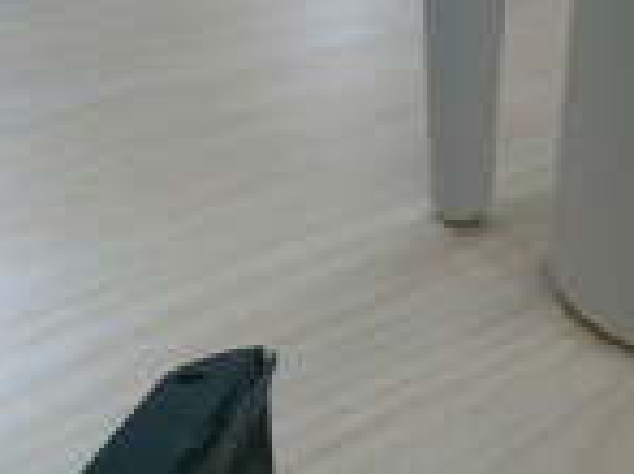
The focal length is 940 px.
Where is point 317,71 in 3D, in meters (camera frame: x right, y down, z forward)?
(0.002, -0.061, 0.361)

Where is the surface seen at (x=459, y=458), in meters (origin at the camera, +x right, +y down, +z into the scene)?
(0.030, 0.047, 0.193)

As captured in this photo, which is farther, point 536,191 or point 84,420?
point 536,191

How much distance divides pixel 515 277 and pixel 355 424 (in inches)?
2.64

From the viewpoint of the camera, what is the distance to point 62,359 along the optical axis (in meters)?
0.231

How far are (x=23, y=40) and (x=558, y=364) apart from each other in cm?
26.7

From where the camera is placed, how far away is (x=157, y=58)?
37.7cm

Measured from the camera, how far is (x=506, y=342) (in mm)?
224

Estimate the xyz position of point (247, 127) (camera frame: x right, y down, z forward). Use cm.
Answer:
(-2.1, -3.6, 32.4)

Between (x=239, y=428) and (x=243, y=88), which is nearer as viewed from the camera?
(x=239, y=428)

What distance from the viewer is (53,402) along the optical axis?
21.9 cm

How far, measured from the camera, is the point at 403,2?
0.416 m

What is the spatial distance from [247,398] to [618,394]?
0.138 m

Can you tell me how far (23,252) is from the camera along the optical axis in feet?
0.888

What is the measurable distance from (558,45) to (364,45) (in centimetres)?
7.6

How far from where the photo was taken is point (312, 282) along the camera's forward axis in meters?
0.250

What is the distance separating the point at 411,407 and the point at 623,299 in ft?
0.181

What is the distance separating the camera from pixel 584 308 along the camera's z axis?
0.729ft

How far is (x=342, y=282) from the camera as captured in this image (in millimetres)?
250

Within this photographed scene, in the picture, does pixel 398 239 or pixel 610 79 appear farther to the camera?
pixel 398 239

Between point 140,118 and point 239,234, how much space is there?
8.1 cm

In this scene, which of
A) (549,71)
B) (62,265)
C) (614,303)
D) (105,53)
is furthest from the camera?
(105,53)

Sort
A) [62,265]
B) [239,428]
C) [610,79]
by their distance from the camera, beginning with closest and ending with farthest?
[239,428]
[610,79]
[62,265]
